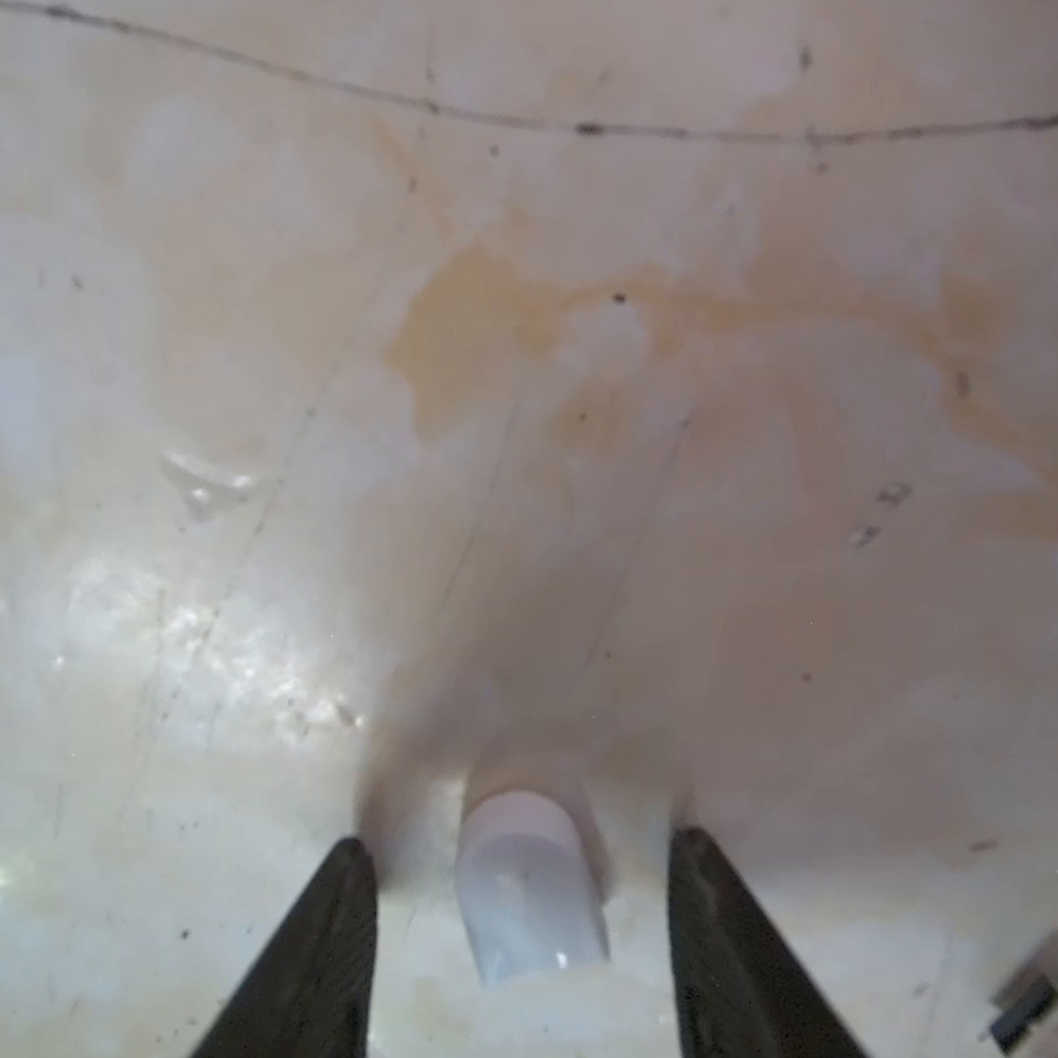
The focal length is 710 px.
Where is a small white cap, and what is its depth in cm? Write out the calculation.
Pixel: (525, 874)
Opposite edges: (458, 897), (589, 869)
Span in the image = sqrt((589 - 458)**2 + (897 - 869)**2) = 134 px
Actual span ~ 1.7 cm
Distance = focal length * actual span / span in the image = 710 * 1.7 / 134 = 9.0 cm
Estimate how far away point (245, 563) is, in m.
0.085
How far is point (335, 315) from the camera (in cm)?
7.7
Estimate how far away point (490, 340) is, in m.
0.078
